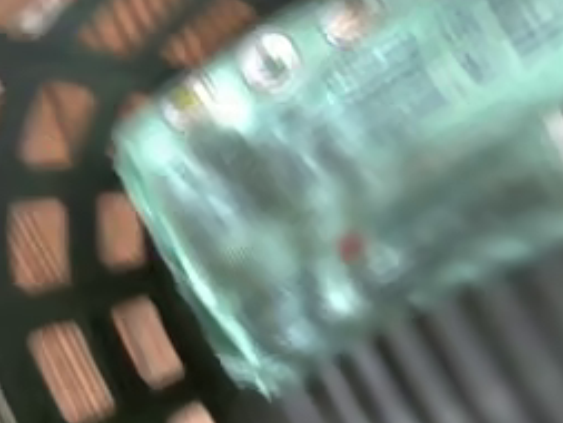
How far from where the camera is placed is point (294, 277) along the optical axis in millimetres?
147

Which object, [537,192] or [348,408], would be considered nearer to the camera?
[537,192]

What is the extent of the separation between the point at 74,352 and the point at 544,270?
0.102 m

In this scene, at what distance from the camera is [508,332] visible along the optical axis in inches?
6.21

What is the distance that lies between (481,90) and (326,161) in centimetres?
3.3

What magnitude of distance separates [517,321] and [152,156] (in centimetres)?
8.7

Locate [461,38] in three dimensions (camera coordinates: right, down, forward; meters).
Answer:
(0.033, -0.032, 0.132)

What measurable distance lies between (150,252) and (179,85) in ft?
0.149

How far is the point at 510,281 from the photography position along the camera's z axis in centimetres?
15.6

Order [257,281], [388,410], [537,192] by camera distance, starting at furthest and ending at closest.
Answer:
1. [388,410]
2. [257,281]
3. [537,192]

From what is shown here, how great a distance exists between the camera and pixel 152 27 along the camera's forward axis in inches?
5.56

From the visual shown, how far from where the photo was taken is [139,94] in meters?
0.157

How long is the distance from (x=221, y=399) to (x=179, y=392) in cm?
1.3

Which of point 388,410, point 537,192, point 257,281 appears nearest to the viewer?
point 537,192

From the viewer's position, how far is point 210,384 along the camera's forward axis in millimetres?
179

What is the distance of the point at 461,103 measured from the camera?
13.2 cm

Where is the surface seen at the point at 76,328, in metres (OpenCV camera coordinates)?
(-0.044, 0.025, 0.159)

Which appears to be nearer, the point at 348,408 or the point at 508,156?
the point at 508,156

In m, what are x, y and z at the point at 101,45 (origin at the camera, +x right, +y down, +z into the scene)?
(-0.034, -0.031, 0.139)

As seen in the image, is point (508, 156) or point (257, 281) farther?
point (257, 281)

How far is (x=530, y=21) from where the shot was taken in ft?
0.414

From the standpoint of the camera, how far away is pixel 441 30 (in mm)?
133

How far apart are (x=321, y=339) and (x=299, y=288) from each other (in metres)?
0.012
